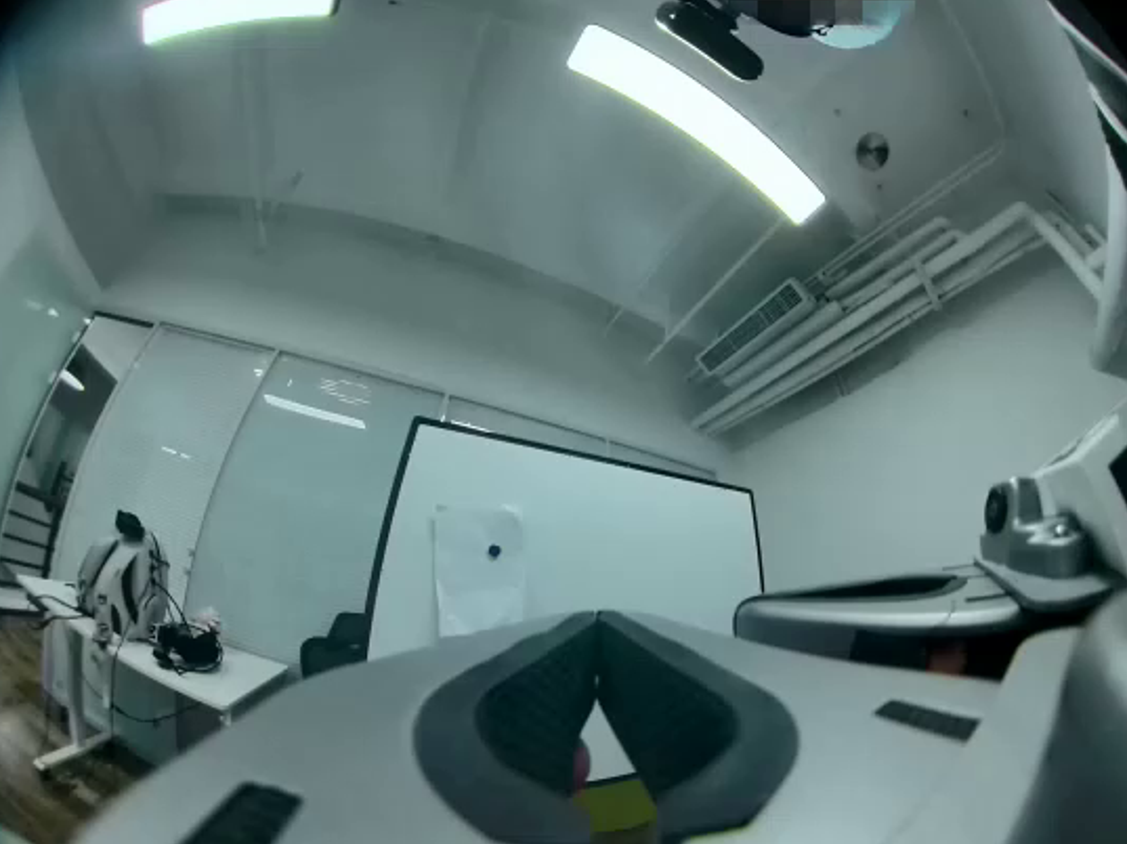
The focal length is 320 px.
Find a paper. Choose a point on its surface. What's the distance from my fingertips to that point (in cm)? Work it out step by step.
Where the fingertips would meet: at (614, 605), depth ≈ 11.0 cm
Paper: at (479, 542), depth ≈ 70.1 cm
Ahead = object depth - fingertip depth = 70.1 - 11.0 = 59.1 cm
Right of the fingertips ≈ -27.1 cm
Down from the fingertips ≈ 13.9 cm
Distance = sqrt(ahead^2 + right^2 + down^2) = sqrt(59.1^2 + (-27.1)^2 + 13.9^2) = 66.5 cm
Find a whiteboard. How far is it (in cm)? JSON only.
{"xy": [615, 534], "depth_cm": 85.5}
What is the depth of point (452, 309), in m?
1.965
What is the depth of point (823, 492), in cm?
209.5
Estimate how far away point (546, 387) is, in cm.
214.0
